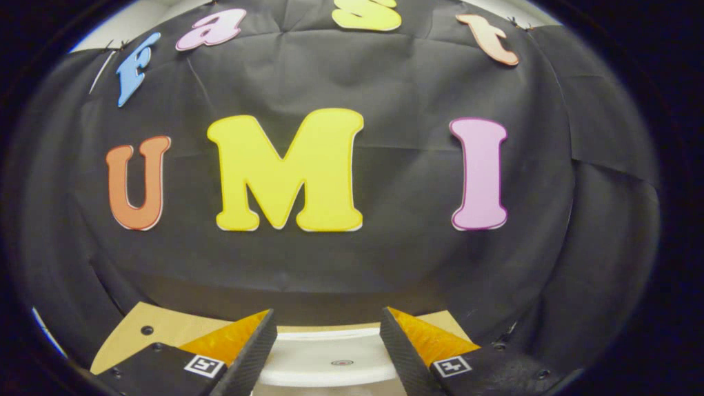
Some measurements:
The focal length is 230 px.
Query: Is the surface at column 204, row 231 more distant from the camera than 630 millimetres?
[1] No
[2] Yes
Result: [1]
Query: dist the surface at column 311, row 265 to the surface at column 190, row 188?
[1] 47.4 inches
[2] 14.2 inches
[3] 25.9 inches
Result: [2]
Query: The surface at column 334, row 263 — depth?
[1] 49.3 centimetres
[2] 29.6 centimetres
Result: [1]
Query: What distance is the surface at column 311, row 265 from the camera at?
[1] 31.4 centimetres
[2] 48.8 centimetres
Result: [2]
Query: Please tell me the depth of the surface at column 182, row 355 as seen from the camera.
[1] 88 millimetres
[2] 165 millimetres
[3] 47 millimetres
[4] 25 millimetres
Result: [3]
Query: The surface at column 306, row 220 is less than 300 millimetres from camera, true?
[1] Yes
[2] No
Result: [2]
